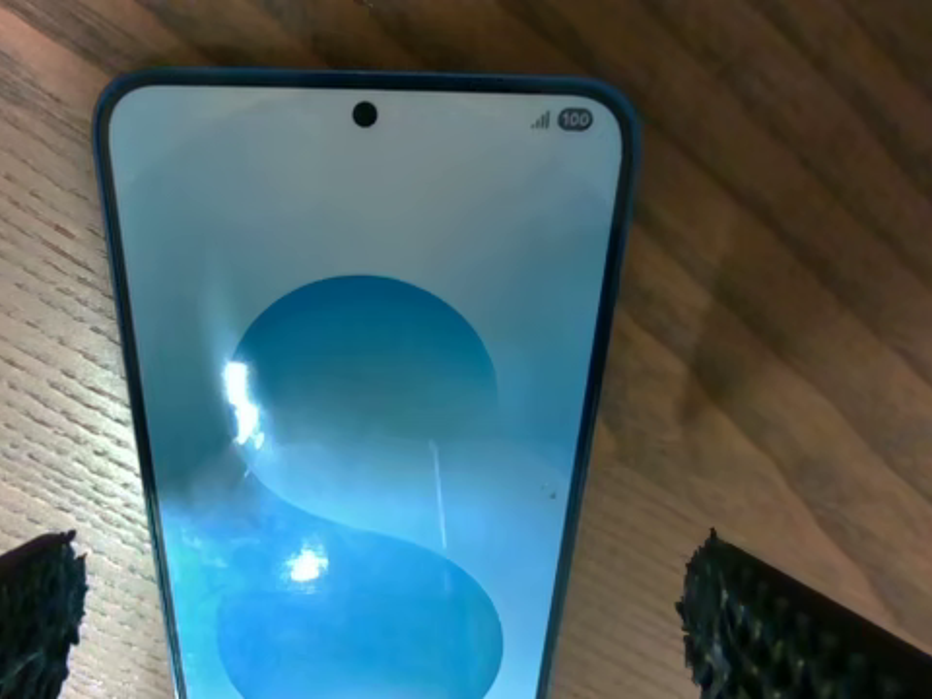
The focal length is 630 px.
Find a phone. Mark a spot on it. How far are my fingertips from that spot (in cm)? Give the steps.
Where the fingertips would meet: pixel (382, 573), depth ≈ 9.5 cm
Phone: pixel (367, 389), depth ≈ 10.1 cm
Ahead = object depth − fingertip depth = 10.1 − 9.5 = 0.6 cm
Right of the fingertips ≈ -0.2 cm
Down from the fingertips ≈ -2.7 cm
Total distance = √(ahead² + right² + down²) = √(0.6² + (-0.2)² + (-2.7)²) = 2.8 cm
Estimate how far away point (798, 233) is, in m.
0.10
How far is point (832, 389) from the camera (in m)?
0.11
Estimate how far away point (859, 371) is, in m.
0.11
